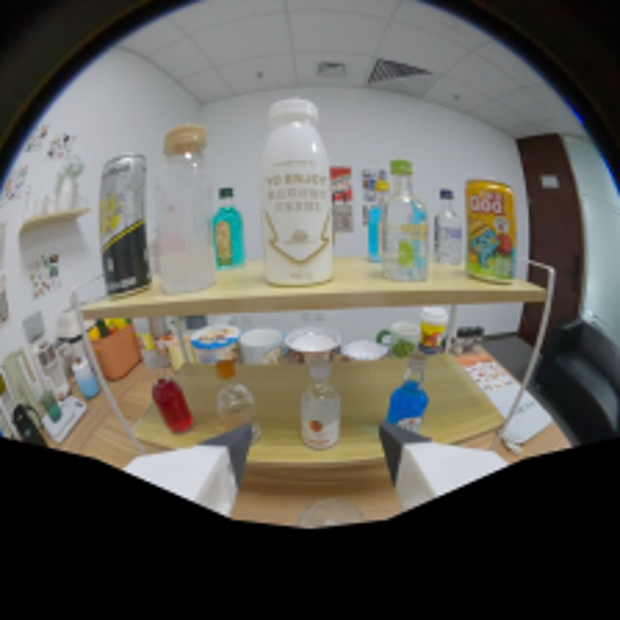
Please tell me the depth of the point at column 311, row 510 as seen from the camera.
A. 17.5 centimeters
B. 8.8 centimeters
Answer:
A. 17.5 centimeters
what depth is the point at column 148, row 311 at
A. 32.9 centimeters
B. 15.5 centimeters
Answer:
B. 15.5 centimeters
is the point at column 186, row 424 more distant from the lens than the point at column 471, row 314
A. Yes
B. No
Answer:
B. No
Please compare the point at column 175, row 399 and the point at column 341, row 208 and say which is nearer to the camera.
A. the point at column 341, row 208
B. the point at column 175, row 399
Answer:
B. the point at column 175, row 399
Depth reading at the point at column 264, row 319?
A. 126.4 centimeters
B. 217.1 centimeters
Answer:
B. 217.1 centimeters
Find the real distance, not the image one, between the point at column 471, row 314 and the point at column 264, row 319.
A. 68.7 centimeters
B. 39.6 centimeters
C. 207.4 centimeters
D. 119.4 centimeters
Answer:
C. 207.4 centimeters
